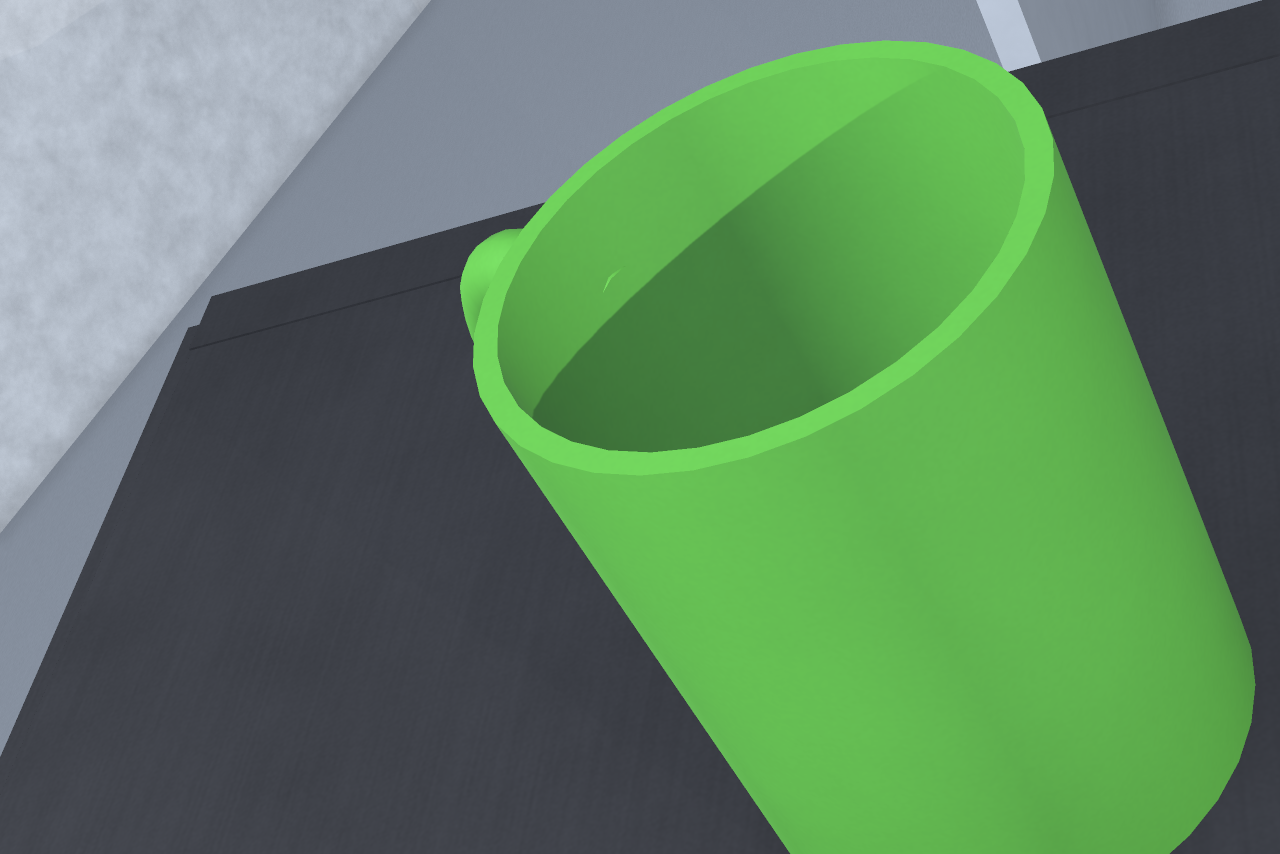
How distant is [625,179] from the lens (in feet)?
0.790

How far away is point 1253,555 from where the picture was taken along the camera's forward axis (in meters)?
0.266

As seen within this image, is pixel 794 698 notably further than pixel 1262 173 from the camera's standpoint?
No

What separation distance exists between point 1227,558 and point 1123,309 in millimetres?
55

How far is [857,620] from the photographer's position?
20.6 centimetres

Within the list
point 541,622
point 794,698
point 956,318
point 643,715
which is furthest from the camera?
point 541,622

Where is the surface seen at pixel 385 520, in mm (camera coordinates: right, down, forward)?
(-44, 16, 354)

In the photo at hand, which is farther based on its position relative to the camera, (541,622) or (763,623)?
(541,622)

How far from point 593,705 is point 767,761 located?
7.1 cm

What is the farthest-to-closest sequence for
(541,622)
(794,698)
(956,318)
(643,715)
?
(541,622) → (643,715) → (794,698) → (956,318)

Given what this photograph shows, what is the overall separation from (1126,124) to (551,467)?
0.172 m

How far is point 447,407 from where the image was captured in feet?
1.211

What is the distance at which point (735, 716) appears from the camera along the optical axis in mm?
228

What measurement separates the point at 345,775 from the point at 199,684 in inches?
1.74

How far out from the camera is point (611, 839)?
280 mm

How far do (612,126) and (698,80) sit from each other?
16.1 centimetres

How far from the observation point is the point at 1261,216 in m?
0.311

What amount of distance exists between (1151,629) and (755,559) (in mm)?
51

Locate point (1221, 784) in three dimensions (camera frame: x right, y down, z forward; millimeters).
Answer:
(70, 43, 243)

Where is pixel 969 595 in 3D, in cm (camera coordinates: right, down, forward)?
(3.4, 1.7, 20.7)

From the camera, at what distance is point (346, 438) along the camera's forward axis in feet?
1.234

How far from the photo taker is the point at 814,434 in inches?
7.47
